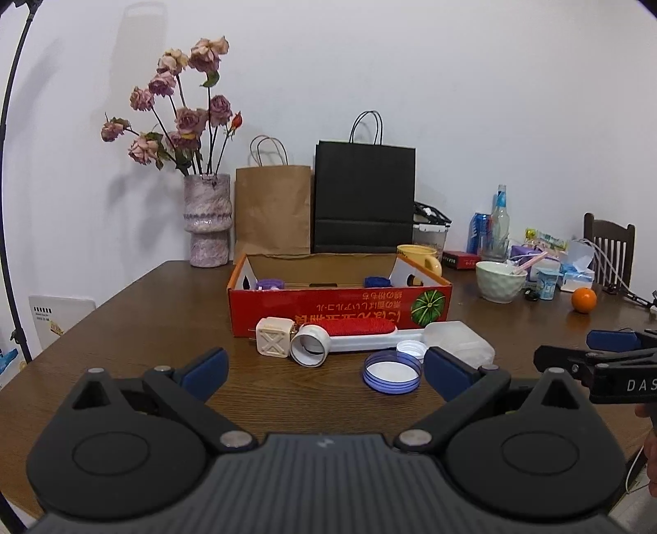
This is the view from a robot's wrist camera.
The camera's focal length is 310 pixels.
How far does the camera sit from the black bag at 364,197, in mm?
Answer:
About 737 mm.
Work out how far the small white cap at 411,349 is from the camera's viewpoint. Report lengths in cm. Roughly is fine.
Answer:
About 36 cm.
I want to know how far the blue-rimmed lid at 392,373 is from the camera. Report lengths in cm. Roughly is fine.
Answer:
About 32 cm.
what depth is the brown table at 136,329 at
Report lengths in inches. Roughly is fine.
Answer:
About 16 in.
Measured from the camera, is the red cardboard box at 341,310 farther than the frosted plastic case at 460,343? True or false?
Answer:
True.
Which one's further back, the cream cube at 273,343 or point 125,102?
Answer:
Point 125,102.
